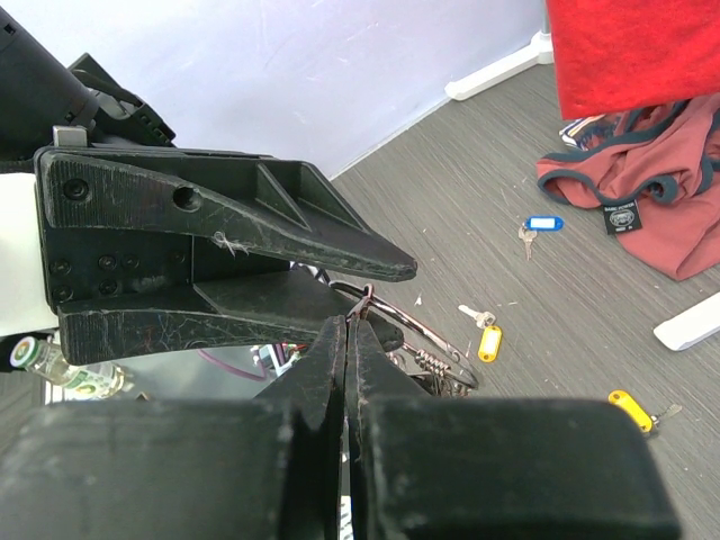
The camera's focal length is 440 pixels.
Guess how far the surface at x=446, y=309 is from the lens.
(A) 223cm
(B) 61cm
(C) 117cm
-> B
Not the pixel distance, the real one: how far is the surface at x=354, y=118 from the surface at x=329, y=339?
(A) 45cm
(B) 135cm
(C) 26cm
(D) 78cm
-> D
Estimate the distance between the camera and the surface at x=677, y=403.
(A) 73cm
(B) 116cm
(C) 46cm
-> C
Figure out the depth difference between the surface at x=182, y=308 and the closer surface at x=329, y=339
(A) 4cm
(B) 9cm
-> A
Say the depth of the surface at x=354, y=118.
(A) 43cm
(B) 159cm
(C) 83cm
-> C
Please determine how far apart the surface at x=151, y=181 and the surface at x=182, y=308 are.
(A) 5cm
(B) 3cm
-> A
What distance is the surface at x=151, y=181 from the camera at?
(A) 8cm
(B) 5cm
(C) 14cm
-> C
Range to the surface at x=106, y=176?
(A) 131cm
(B) 14cm
(C) 29cm
(D) 62cm
-> B
